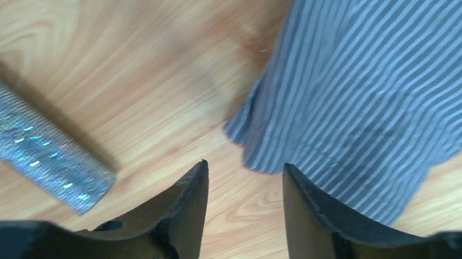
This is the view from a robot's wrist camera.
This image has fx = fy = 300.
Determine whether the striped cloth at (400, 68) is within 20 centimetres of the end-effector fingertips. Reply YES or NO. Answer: YES.
